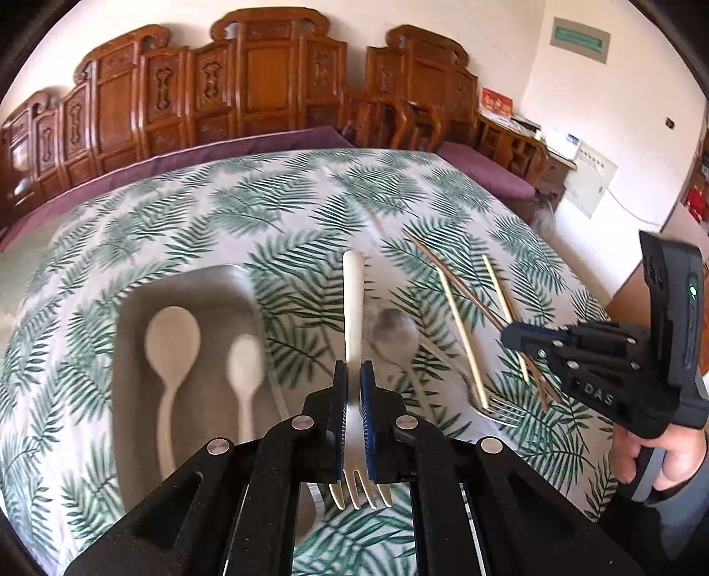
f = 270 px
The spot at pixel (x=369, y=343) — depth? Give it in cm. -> Approximately 24.1cm.
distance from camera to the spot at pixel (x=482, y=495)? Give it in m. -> Depth: 0.051m.
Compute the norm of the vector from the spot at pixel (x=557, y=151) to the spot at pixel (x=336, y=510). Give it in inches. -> They're about 79.5in apart.
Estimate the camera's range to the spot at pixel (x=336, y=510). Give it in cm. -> It's 14.7cm away.
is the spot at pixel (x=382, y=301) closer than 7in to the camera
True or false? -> False
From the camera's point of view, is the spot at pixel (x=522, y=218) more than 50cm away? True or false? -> True
